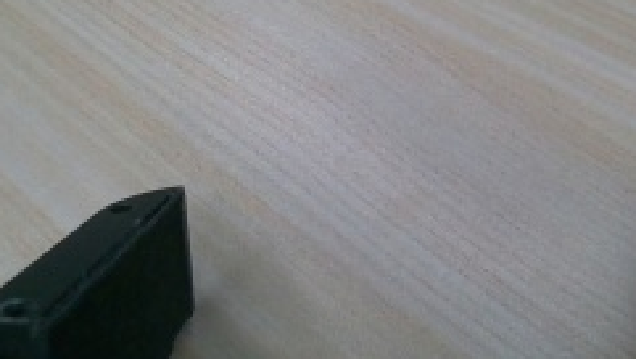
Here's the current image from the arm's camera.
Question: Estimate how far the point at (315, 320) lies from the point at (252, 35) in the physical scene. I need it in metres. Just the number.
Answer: 0.066

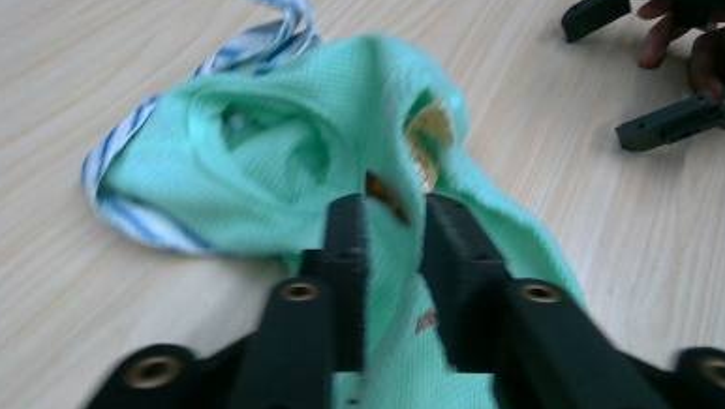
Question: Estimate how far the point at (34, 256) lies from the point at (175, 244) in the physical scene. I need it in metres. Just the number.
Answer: 0.057

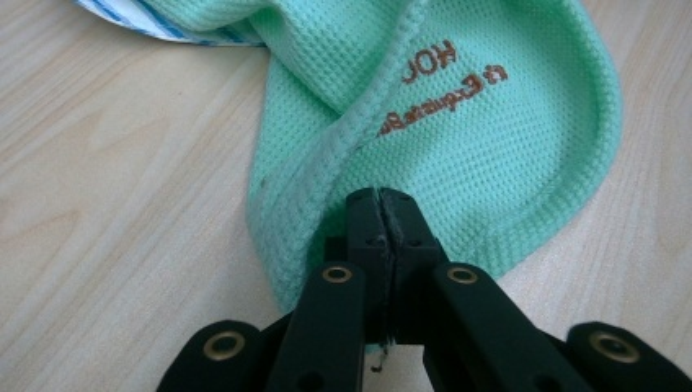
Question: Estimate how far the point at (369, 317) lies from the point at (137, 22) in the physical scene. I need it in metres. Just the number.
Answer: 0.134

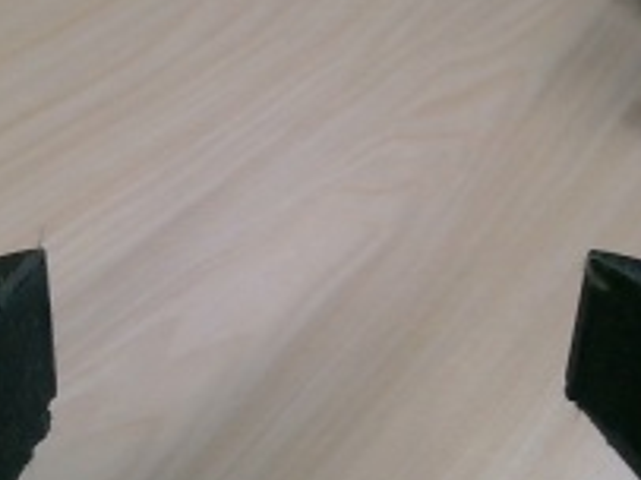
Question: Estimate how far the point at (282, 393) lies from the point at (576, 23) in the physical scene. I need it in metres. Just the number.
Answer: 0.257

